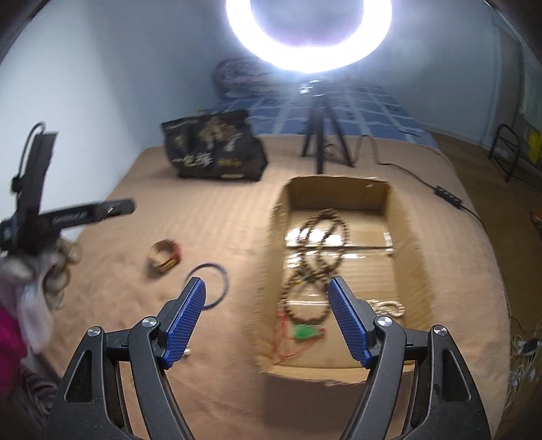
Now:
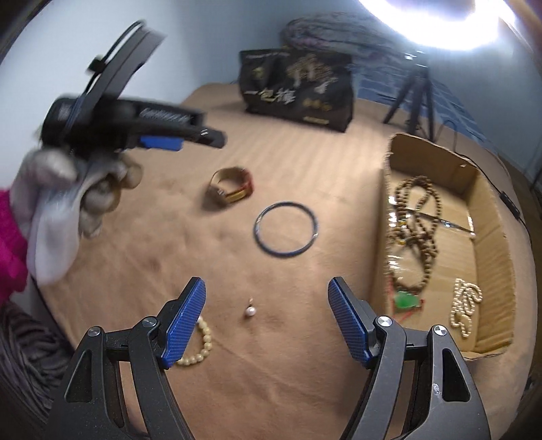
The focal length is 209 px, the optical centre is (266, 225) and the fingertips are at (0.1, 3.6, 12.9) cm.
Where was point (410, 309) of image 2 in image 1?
[311, 338]
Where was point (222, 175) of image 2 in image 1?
[158, 247]
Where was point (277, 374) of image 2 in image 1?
[212, 395]
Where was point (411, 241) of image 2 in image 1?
[310, 277]
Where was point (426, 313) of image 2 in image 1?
[329, 340]
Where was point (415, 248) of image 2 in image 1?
[318, 283]
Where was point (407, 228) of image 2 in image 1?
[306, 266]
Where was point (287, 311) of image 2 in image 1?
[211, 349]
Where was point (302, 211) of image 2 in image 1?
[216, 269]
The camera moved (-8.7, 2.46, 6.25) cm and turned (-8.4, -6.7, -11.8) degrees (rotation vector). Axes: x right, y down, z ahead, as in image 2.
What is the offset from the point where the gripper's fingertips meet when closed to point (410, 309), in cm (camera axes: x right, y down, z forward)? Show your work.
In image 1: (311, 338)
Lens distortion: too large to triangulate
Estimated depth ≈ 15.5 cm
Right of the camera ≈ 14.0 cm
Down from the camera ≈ 8.2 cm
From the fingertips = (right, down, depth) − fingertips = (14.0, 8.2, 15.5) − (0.1, 3.6, 12.9) = (13.9, 4.6, 2.6) cm
Between the fingers? no
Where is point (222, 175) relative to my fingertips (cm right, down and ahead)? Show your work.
In image 1: (158, 247)
Lens distortion: too large to triangulate
Estimated depth ≈ 29.0 cm
Right of the camera ≈ -6.4 cm
Down from the camera ≈ -7.1 cm
From the fingertips = (right, down, depth) − fingertips = (-6.4, -7.1, 29.0) − (0.1, 3.6, 12.9) = (-6.5, -10.7, 16.1) cm
Between the fingers? no
